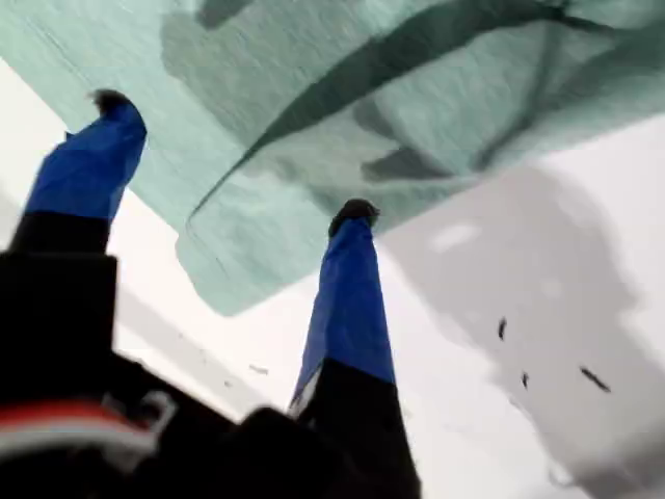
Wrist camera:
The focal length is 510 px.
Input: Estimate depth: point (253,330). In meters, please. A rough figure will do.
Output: 0.25
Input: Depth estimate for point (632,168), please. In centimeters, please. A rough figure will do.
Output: 14
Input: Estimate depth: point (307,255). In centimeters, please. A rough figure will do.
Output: 21
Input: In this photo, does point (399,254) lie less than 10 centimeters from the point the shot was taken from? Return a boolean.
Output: False
